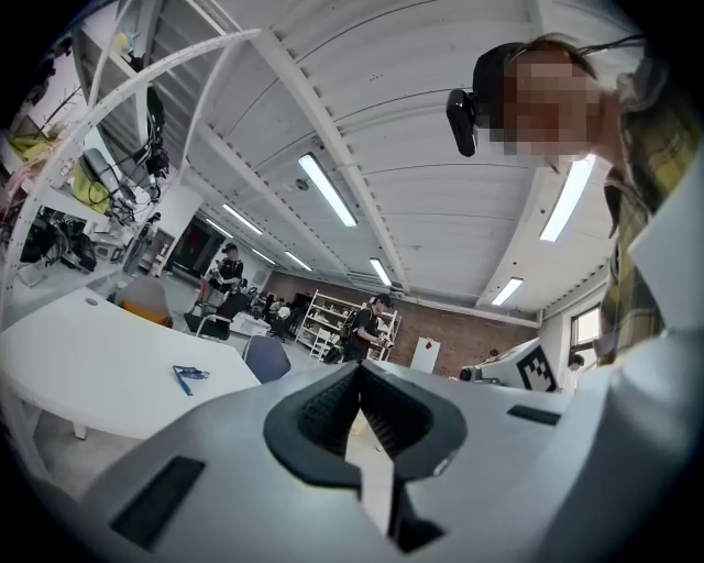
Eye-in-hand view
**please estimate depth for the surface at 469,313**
12.9 feet.

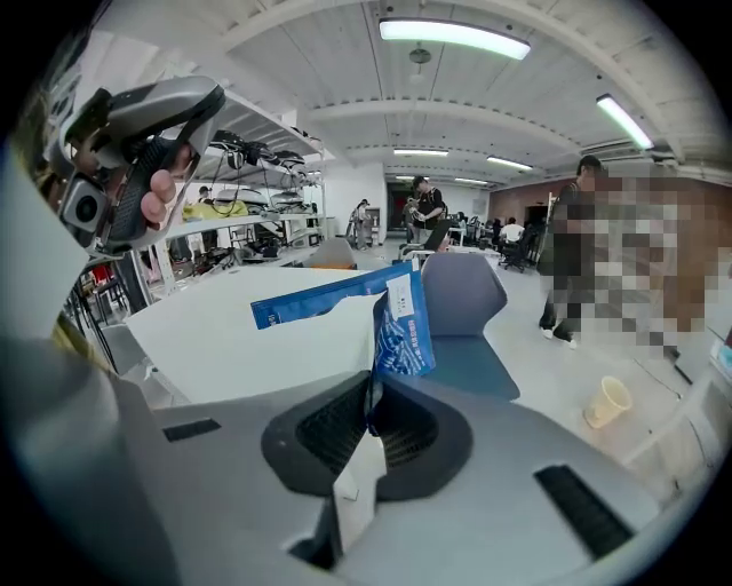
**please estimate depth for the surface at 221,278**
2.1 feet.

